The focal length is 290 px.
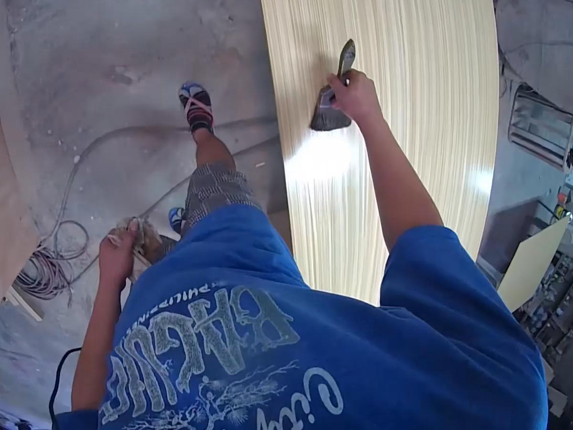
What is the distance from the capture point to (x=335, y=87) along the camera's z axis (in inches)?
19.37

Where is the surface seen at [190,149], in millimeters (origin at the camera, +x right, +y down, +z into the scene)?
(-400, -274, 1160)

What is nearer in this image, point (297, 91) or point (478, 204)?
point (297, 91)

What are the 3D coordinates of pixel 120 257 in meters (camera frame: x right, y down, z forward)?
(-0.290, 0.078, 0.452)

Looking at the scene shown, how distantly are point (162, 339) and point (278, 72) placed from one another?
512 mm

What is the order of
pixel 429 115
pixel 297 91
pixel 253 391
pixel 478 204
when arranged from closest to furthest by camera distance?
1. pixel 253 391
2. pixel 297 91
3. pixel 429 115
4. pixel 478 204

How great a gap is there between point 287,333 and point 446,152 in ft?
2.549

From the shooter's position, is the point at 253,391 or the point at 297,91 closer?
the point at 253,391

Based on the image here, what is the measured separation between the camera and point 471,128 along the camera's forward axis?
781 millimetres

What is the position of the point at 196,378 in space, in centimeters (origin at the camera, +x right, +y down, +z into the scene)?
(-6.7, 13.1, 19.7)

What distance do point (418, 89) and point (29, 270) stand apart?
1.993 meters

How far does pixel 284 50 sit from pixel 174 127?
739mm

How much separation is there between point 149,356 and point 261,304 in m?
0.123

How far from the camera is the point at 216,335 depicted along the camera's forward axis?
0.250 meters

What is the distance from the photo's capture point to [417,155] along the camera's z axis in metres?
0.737

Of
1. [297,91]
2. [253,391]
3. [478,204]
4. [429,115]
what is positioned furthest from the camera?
[478,204]

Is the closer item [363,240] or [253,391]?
[253,391]

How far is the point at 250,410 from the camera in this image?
0.169 metres

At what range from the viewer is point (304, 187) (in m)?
0.670

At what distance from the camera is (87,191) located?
1.118 metres

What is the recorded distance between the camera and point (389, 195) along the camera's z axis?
416mm

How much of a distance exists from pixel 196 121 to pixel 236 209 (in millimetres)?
695

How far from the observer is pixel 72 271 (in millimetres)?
1261
